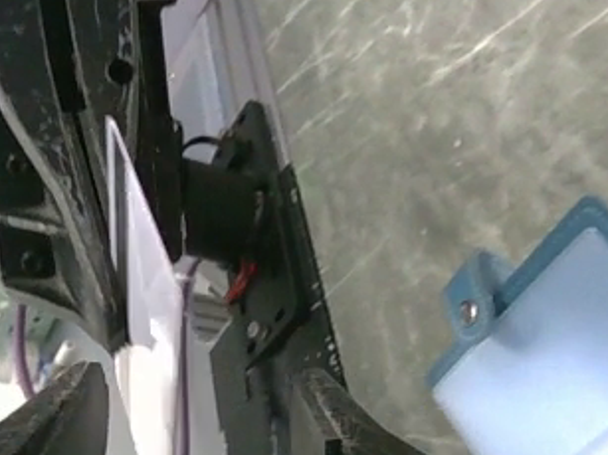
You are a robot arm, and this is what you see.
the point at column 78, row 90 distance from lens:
0.212 m
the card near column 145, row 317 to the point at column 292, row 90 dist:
0.405 m
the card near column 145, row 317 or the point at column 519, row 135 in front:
The card near column 145, row 317
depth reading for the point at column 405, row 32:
0.445 m
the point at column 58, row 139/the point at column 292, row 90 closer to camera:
The point at column 58, row 139
